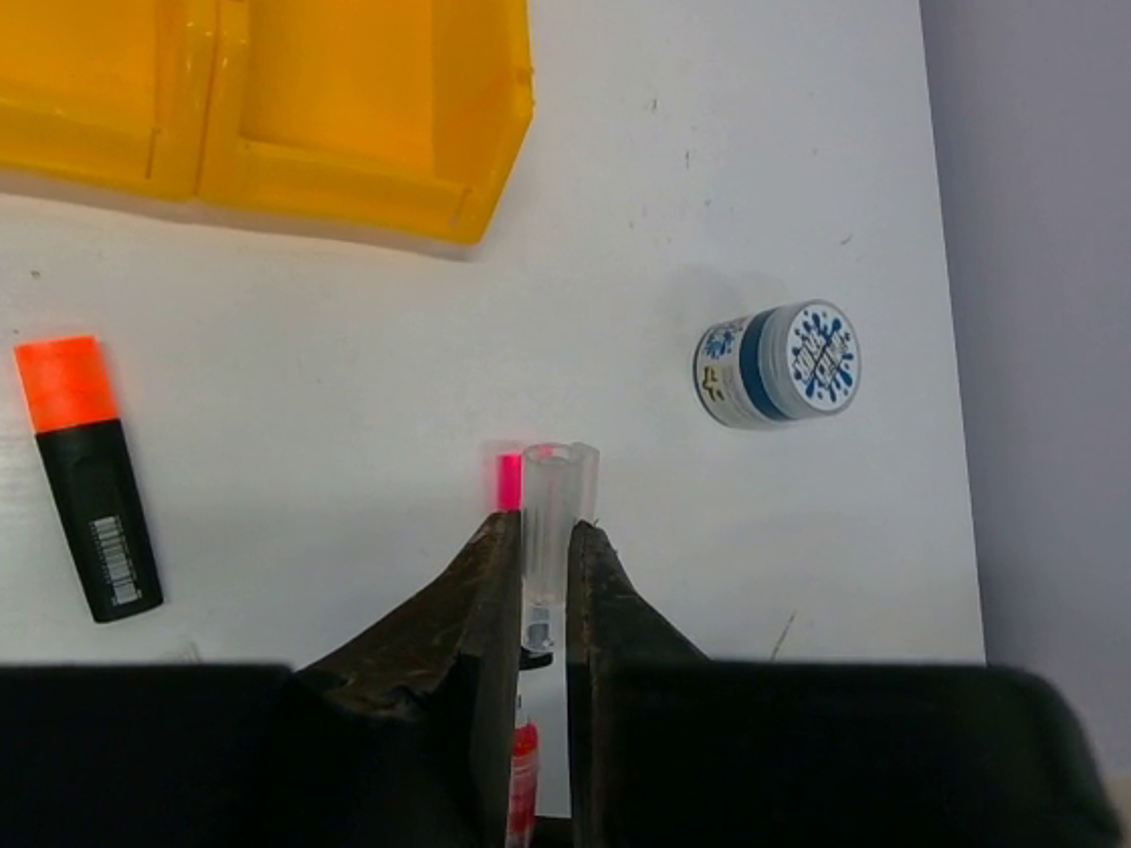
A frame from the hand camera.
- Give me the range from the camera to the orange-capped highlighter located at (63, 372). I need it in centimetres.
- The camera is 28.2 centimetres from the orange-capped highlighter located at (63, 372).
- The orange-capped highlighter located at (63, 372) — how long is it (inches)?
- It's about 4.0 inches long.
